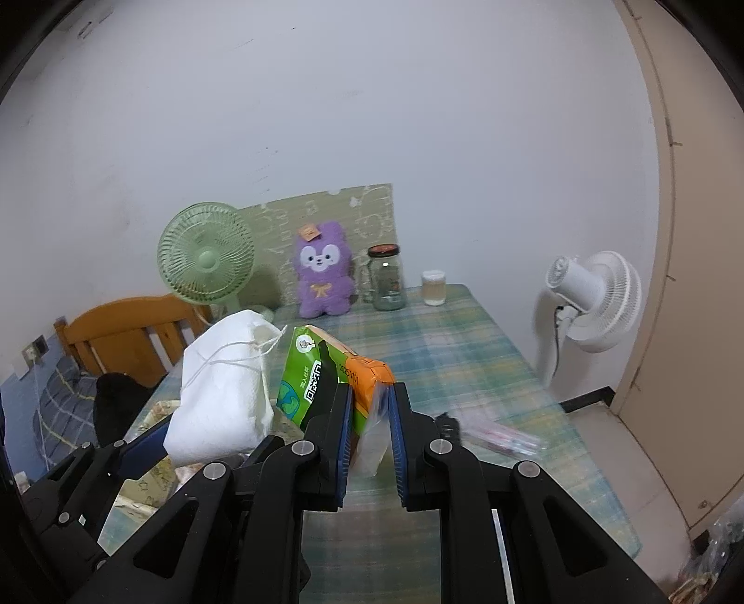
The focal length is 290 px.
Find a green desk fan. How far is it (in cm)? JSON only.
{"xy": [205, 248], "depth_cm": 48.0}
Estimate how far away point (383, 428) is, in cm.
12.1
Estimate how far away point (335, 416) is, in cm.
9.5
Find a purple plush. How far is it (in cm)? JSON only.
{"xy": [324, 259], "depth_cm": 63.3}
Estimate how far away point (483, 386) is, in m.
0.39
